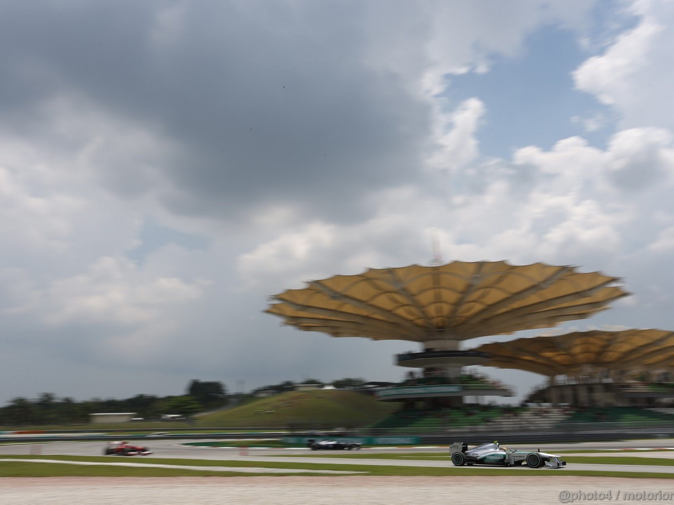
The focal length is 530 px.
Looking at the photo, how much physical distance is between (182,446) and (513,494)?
38.1 metres

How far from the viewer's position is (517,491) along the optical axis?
1435 centimetres

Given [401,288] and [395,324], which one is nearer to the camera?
[401,288]

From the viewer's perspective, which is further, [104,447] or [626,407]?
[626,407]

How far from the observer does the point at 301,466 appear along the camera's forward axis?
2455cm

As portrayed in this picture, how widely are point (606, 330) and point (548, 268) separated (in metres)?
33.7

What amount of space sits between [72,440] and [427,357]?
131 feet

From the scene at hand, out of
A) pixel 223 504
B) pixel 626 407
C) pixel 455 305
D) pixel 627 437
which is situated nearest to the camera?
pixel 223 504

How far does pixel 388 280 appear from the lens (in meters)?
45.7

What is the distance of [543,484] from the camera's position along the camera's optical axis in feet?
51.9

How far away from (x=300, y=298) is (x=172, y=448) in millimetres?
17646

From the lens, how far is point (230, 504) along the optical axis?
1330cm

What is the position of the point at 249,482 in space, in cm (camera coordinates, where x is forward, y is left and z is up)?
(1864, 303, -803)

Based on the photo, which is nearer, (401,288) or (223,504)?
(223,504)

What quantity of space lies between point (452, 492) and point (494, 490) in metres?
1.18

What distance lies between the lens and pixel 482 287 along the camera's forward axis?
47047 mm

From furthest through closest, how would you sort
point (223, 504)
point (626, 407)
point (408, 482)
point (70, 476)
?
point (626, 407) → point (70, 476) → point (408, 482) → point (223, 504)

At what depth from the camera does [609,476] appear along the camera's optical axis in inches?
692

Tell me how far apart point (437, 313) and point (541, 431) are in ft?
49.8

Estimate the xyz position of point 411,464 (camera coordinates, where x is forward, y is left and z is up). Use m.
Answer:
(24.14, -3.41, -9.68)

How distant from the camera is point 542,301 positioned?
166 ft

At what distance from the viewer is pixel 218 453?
122 ft

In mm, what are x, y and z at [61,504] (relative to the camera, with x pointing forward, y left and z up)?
(14361, 7317, -6709)
